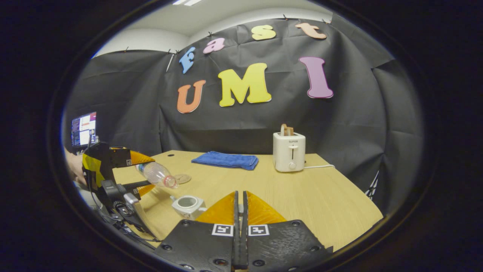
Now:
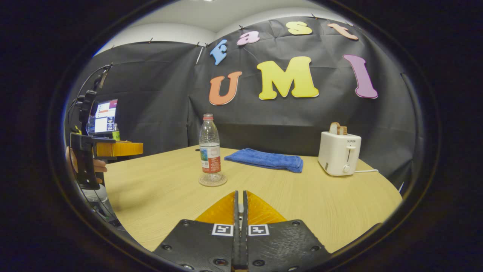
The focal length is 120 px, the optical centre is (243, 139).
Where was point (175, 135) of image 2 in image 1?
[149, 142]
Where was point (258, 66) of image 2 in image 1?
[219, 75]
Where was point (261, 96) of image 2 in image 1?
[221, 104]
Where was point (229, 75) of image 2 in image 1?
[194, 84]
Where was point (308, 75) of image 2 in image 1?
[263, 81]
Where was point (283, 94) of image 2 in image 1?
[240, 101]
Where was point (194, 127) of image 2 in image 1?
[166, 134]
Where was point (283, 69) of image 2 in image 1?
[241, 77]
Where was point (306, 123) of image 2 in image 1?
[260, 126]
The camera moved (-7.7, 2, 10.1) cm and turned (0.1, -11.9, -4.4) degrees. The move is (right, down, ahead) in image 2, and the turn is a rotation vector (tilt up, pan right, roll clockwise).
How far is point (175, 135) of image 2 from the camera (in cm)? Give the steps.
In image 1: (149, 142)
Lens distortion: too large to triangulate
Estimated depth ≈ 97.2 cm
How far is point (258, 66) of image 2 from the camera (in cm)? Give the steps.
In image 1: (219, 75)
Lens distortion: too large to triangulate
Estimated depth ≈ 68.6 cm
